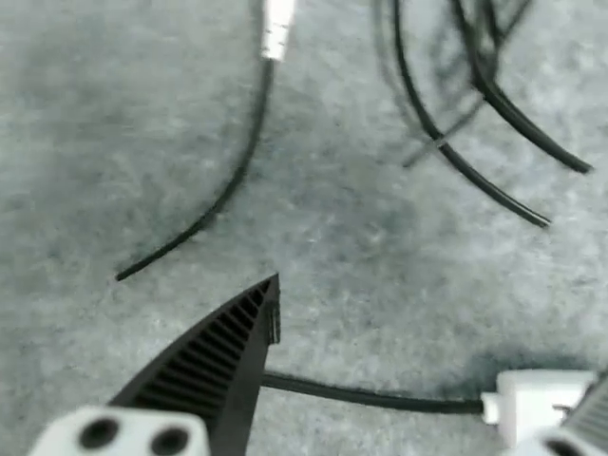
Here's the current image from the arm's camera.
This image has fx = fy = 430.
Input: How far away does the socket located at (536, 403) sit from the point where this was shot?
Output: Depth: 6.5 in.
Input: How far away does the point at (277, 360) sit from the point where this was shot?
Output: Depth: 7.6 in.
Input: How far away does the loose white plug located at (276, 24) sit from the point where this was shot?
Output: Depth: 7.3 in.
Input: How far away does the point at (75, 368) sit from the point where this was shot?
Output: Depth: 8.0 in.
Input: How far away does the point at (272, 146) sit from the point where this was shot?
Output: Depth: 7.7 in.
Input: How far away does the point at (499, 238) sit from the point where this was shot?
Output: Depth: 7.2 in.
